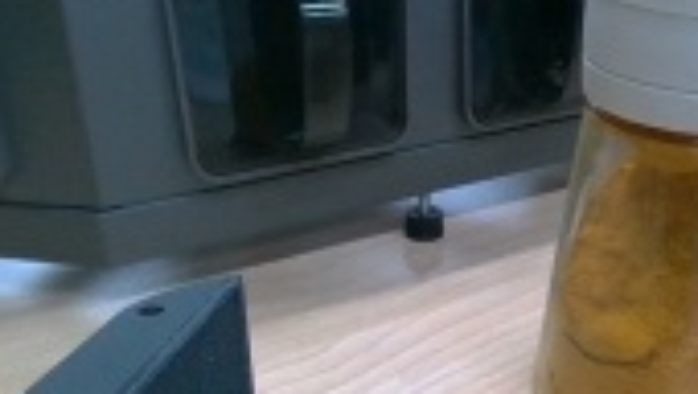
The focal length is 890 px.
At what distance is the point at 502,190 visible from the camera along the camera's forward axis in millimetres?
396

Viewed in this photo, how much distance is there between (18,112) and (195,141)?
49 mm

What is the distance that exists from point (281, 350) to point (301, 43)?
0.094 m

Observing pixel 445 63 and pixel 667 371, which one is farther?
pixel 445 63

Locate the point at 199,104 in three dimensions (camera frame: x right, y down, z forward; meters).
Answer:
(-0.044, -0.028, 0.294)

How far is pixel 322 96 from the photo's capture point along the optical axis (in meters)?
0.290

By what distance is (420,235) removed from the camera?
350 mm

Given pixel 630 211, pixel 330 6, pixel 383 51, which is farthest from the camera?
pixel 383 51

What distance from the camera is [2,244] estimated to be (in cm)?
30.7

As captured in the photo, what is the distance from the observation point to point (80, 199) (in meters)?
0.291

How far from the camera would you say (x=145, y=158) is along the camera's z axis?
0.292 m

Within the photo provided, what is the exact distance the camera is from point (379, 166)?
33.1 centimetres

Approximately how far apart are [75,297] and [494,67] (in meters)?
0.167

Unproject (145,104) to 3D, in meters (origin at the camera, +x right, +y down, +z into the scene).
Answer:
(-0.058, -0.027, 0.287)

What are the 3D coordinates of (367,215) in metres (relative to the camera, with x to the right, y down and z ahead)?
(0.009, 0.008, 0.374)

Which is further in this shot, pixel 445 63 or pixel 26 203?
pixel 445 63

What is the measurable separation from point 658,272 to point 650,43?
0.052 metres

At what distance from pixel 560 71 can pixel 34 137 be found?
183 mm

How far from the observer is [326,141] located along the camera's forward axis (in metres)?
0.303

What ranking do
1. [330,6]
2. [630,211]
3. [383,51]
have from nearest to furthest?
[630,211] → [330,6] → [383,51]

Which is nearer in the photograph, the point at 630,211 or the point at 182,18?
the point at 630,211

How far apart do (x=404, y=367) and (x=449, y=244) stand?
3.43 inches

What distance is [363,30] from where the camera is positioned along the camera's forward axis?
0.308 m
